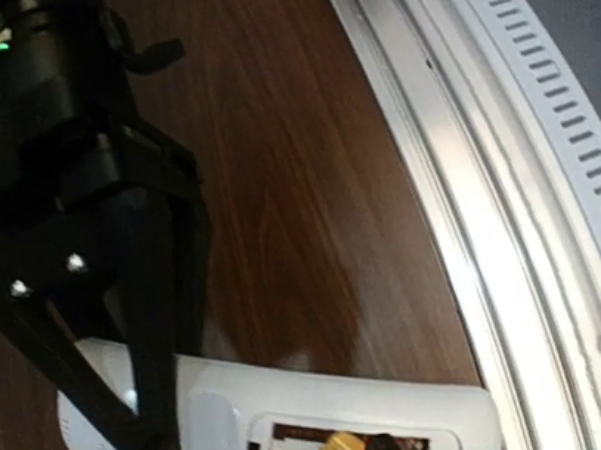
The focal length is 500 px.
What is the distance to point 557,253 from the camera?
10.09 inches

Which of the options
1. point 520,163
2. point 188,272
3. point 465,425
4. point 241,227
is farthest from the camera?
point 241,227

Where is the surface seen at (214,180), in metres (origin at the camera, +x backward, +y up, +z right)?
(-0.315, 0.028, -0.055)

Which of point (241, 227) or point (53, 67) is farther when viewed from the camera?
point (241, 227)

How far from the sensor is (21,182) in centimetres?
10.5

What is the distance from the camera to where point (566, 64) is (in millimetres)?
282

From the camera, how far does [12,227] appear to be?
0.120 m

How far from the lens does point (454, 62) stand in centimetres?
30.1

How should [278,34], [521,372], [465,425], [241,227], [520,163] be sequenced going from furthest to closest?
[278,34]
[241,227]
[520,163]
[521,372]
[465,425]

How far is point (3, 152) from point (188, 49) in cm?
27.4

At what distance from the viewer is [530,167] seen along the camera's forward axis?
27.2 cm

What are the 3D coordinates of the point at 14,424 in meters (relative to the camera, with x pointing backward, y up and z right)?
(-0.299, -0.148, -0.204)

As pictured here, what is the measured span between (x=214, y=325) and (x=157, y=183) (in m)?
0.175

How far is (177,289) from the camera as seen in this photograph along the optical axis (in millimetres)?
159

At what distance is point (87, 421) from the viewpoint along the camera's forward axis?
0.456ft

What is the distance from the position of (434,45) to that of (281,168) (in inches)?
5.20

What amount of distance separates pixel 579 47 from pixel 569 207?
113 mm

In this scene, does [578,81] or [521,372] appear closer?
[521,372]

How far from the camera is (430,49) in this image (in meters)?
0.308

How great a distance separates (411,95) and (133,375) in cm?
24.3

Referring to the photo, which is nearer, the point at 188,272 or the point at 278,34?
the point at 188,272

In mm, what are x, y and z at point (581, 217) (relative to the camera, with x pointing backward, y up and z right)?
(-257, 3, 162)

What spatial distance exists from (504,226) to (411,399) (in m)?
0.165
